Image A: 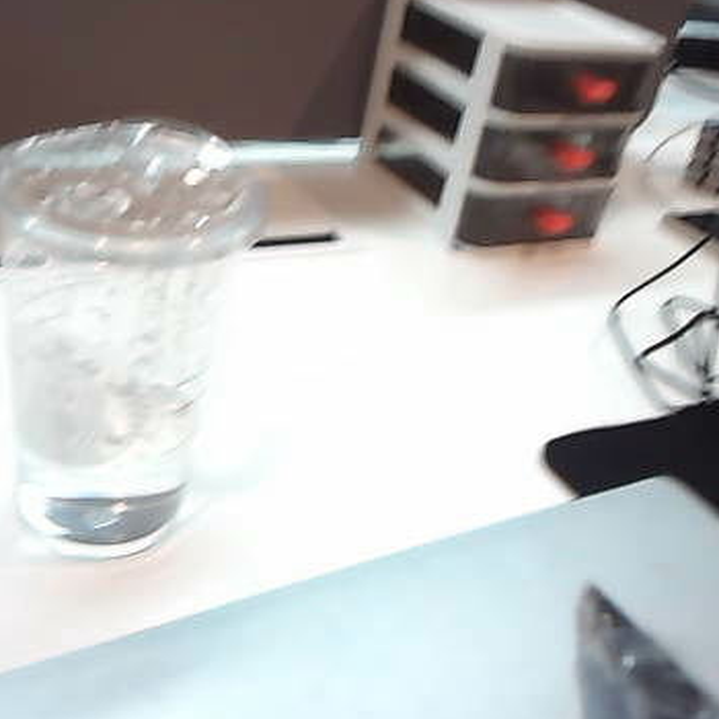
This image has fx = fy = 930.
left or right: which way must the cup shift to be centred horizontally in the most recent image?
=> right
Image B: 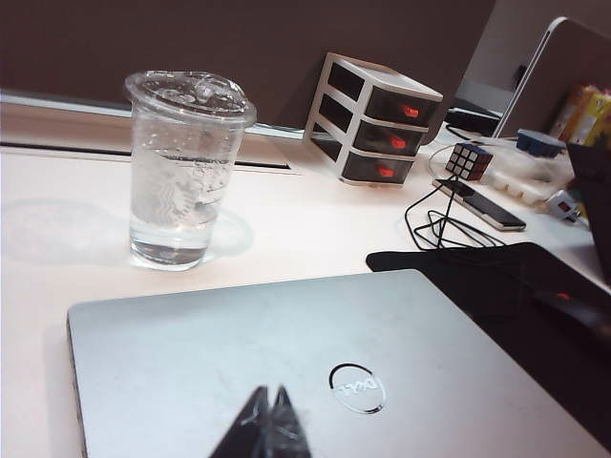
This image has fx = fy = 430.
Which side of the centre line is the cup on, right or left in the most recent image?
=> left
